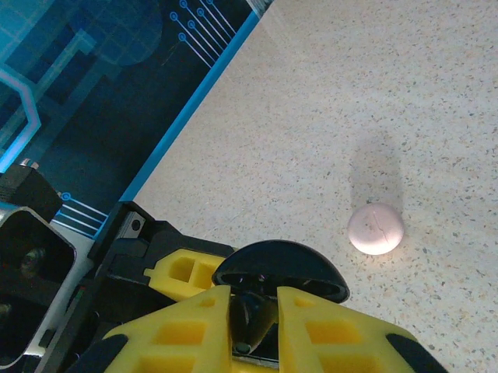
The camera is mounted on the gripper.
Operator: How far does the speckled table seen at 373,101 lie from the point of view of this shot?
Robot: Roughly 372 mm from the viewpoint.
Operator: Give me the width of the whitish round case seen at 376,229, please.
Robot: 47 mm, roughly.
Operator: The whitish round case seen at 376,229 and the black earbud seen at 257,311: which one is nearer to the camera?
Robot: The closer one is the black earbud.
